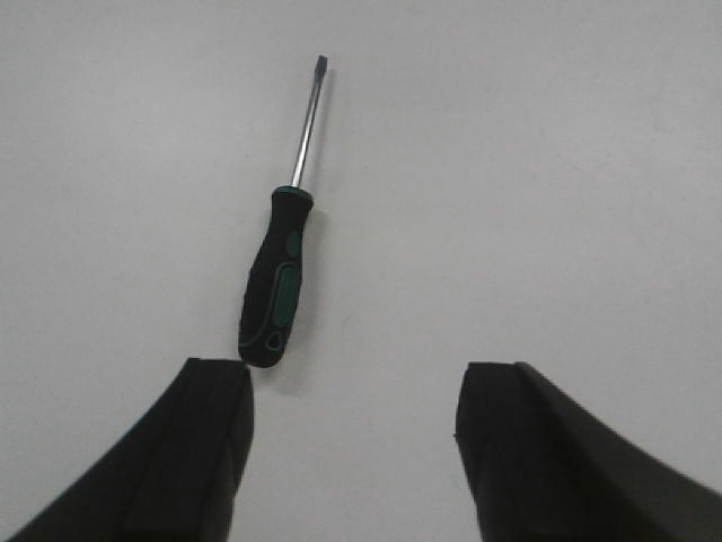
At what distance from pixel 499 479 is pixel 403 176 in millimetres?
288

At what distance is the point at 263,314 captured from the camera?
312mm

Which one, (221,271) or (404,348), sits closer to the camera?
(404,348)

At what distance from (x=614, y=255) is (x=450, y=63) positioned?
6.51 inches

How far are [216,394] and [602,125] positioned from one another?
12.96 inches

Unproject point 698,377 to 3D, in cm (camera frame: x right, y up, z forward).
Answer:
(18.4, -6.8, 30.5)

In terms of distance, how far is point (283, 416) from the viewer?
326 millimetres

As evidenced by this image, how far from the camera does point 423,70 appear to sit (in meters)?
0.382

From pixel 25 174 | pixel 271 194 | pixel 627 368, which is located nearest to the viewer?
pixel 627 368

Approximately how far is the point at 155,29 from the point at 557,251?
32.9 cm

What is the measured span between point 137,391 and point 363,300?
147 millimetres

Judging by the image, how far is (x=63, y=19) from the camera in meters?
0.434

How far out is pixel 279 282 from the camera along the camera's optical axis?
1.050 ft

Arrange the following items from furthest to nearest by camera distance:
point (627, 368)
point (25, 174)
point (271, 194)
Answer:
point (25, 174) > point (271, 194) > point (627, 368)

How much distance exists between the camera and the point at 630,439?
301 millimetres

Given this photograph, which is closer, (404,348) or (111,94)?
(404,348)

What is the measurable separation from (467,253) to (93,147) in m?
0.270

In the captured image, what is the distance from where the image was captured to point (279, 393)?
1.081ft

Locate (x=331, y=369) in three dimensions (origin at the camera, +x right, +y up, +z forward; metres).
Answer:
(-0.017, -0.069, 0.330)

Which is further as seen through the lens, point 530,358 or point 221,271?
point 221,271

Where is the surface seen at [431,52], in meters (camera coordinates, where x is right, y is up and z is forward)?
(0.050, 0.138, 0.386)

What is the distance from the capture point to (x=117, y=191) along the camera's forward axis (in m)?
0.384

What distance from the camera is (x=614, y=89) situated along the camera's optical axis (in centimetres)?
36.1
